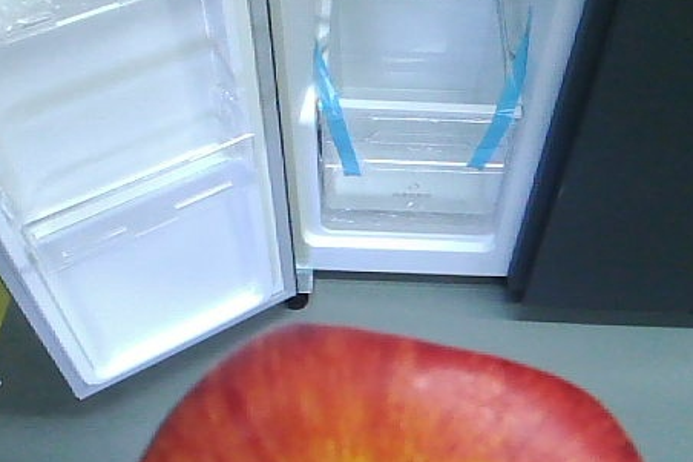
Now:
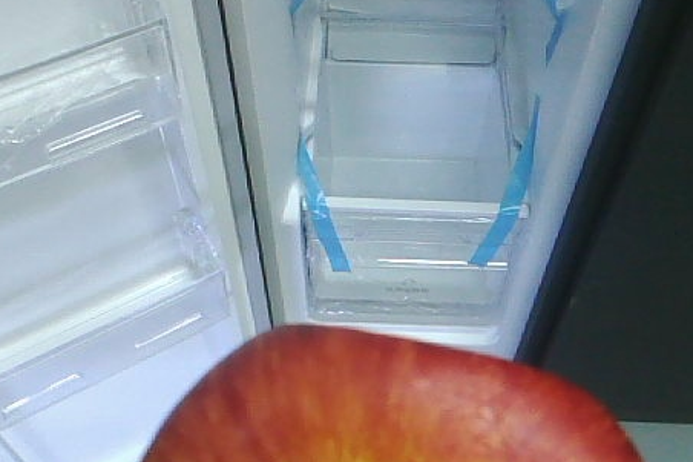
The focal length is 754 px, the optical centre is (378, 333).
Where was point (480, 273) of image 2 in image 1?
[479, 177]
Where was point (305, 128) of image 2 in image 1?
[321, 38]
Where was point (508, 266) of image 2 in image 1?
[504, 169]
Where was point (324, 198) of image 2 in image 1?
[337, 99]
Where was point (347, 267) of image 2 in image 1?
[357, 171]
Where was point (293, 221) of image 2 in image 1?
[309, 123]
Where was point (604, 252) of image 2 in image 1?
[588, 136]
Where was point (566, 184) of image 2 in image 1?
[555, 79]
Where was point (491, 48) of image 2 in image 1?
out of view
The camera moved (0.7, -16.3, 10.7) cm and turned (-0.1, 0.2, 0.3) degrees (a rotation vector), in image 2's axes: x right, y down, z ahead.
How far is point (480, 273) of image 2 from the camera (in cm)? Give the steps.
In image 1: (479, 177)
Lens distortion: small
Corrected for the turn = (479, 177) rotated by (0.1, -0.2, -0.3) degrees = (476, 175)
Disparity in y = 175 - 273 = -98 px
Pixels from centre = 175 - 333 = -158 px
Depth = (focal length * move down - pixels from centre * move ahead) / disparity = (754 * (-16.3) - (-158) * 10.7) / (-98) = (-12290.2 - (-1690.6)) / (-98) = -10599.6 / (-98) = 108.2 cm
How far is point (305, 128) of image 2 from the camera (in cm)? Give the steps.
In image 1: (321, 38)
Lens distortion: small
Corrected for the turn = (321, 38) rotated by (0.1, -0.2, -0.3) degrees = (317, 37)
Disparity in y = 37 - 128 = -91 px
Pixels from centre = 37 - 333 = -296 px
Depth = (focal length * move down - pixels from centre * move ahead) / disparity = (754 * (-16.3) - (-296) * 10.7) / (-91) = (-12290.2 - (-3167.2)) / (-91) = -9123 / (-91) = 100.3 cm
